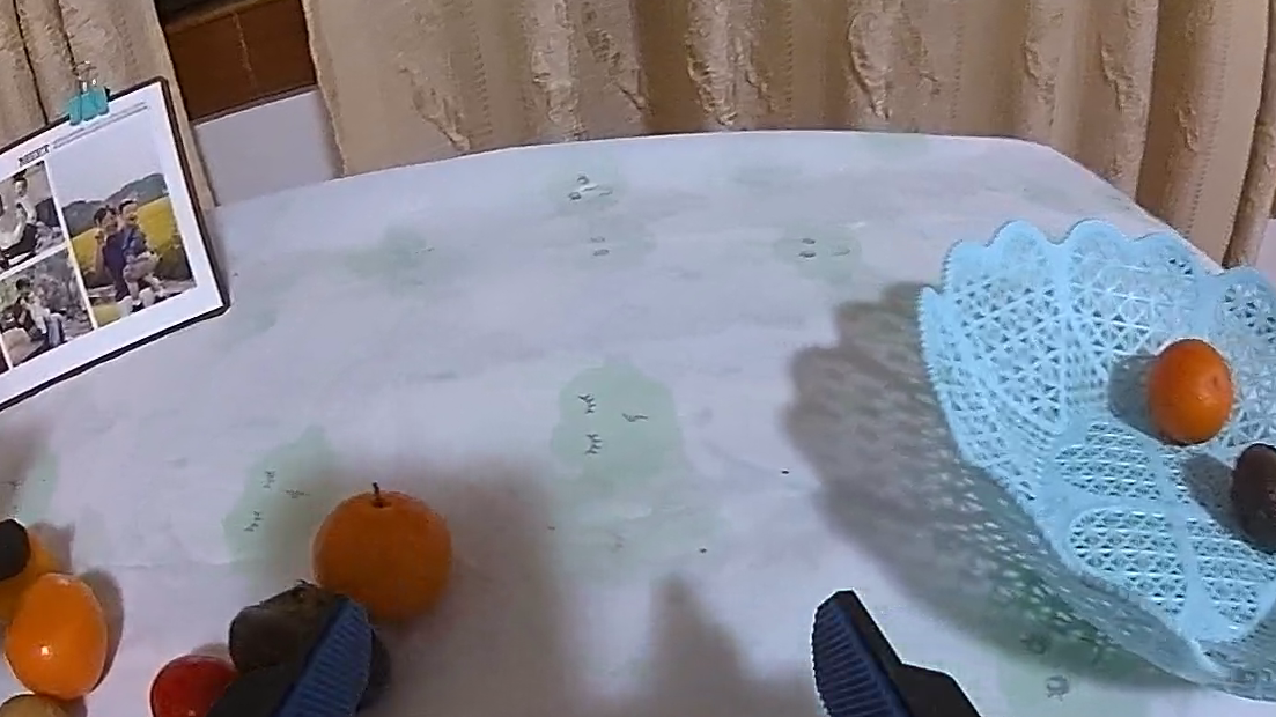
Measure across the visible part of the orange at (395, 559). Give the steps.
Real size ≈ 3.7 cm
Edges: (329, 516), (443, 590)
Apparent size = sqrt((443 - 329)^2 + (590 - 516)^2) = 136 px
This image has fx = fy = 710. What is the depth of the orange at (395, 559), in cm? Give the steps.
Distance from the camera = focal length * real size / apparent size = 710 * 3.7 / 136 = 19.3 cm
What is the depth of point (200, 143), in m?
0.66
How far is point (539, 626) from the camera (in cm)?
18.9
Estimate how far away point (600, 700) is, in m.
0.17
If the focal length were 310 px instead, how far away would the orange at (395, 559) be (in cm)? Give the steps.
Distance from the camera = focal length * real size / apparent size = 310 * 3.7 / 136 = 8.4 cm
